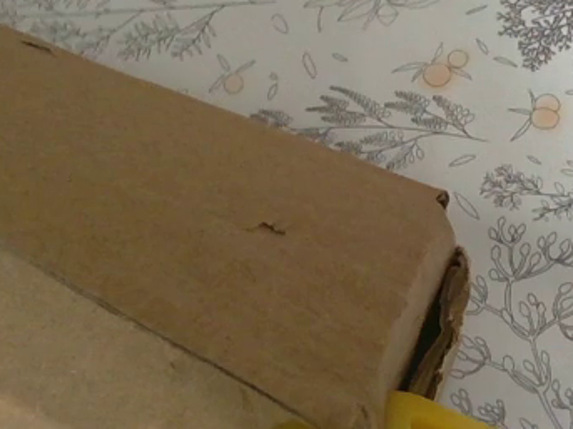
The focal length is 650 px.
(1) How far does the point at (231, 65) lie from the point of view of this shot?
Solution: around 0.294 meters
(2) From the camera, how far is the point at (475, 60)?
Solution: around 0.263 meters
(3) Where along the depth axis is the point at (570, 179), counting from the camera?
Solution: around 0.244 meters
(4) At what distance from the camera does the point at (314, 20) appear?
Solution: around 0.286 meters
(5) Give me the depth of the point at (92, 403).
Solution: around 0.107 meters
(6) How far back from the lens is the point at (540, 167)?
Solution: around 0.249 meters
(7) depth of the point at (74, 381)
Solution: around 0.107 meters
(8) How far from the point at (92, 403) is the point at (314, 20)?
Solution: around 0.217 meters
